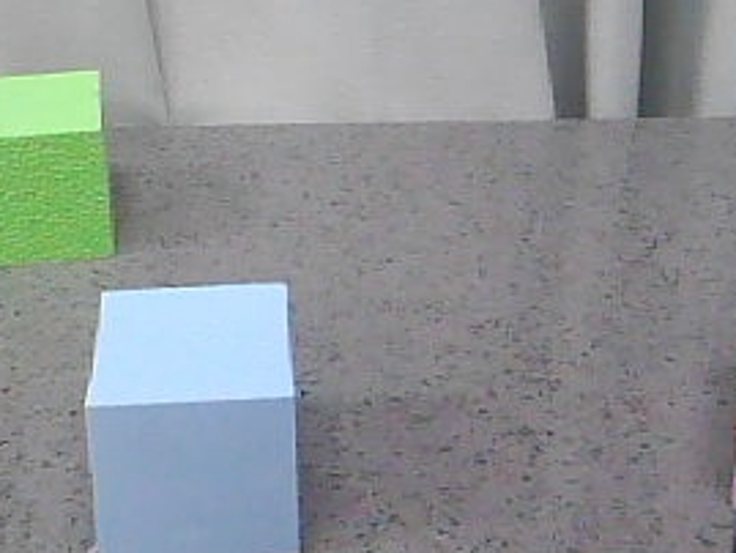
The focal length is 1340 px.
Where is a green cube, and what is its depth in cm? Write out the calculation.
Location: (28, 130)
Endpoints: (21, 78), (38, 258)
Size in the image = sqrt((38 - 21)^2 + (258 - 78)^2) = 181 px
Actual size: about 7.8 cm
Distance from the camera = focal length * actual size / size in the image = 1340 * 7.8 / 181 = 57.7 cm
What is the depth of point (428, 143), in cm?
65.4
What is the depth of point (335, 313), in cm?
52.6
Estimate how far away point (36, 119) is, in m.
0.55
